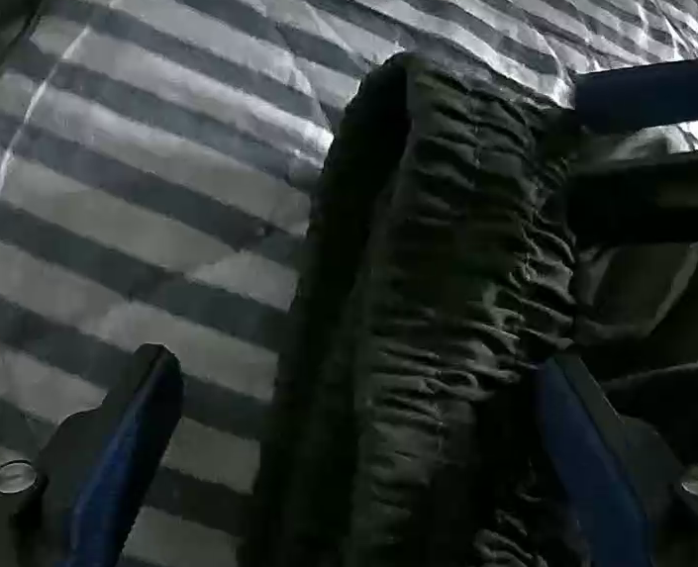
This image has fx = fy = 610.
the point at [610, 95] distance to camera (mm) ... 129
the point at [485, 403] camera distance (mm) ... 105
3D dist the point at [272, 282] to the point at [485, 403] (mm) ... 63
